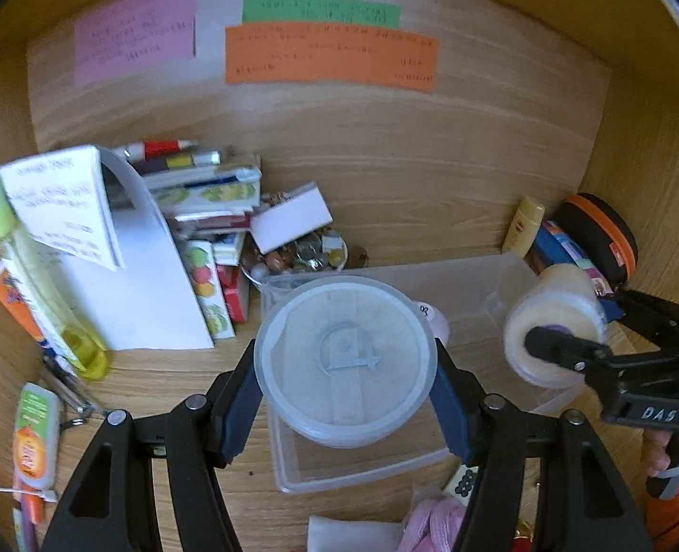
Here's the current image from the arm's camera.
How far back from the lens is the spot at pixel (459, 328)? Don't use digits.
Twenty-nine centimetres.

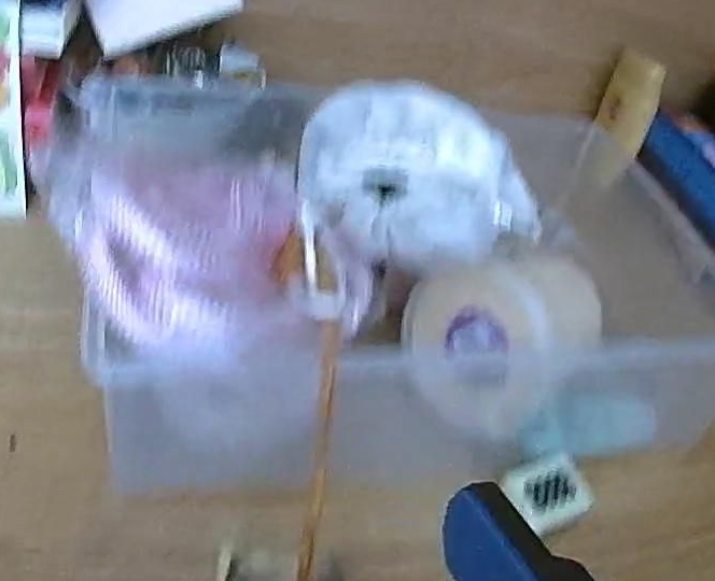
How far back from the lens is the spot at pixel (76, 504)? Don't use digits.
Twenty centimetres.

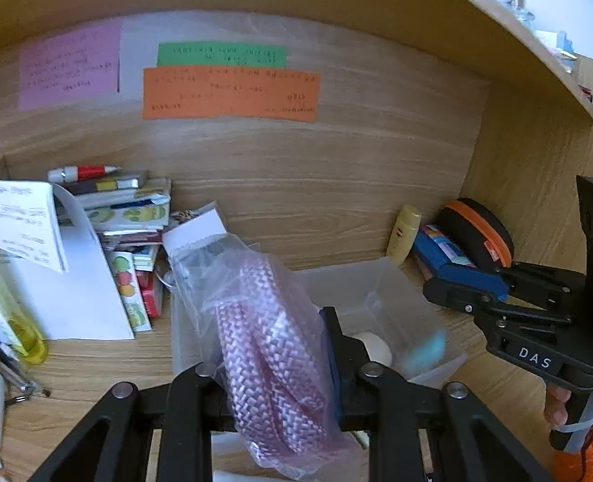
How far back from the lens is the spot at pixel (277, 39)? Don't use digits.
Twenty-six centimetres.

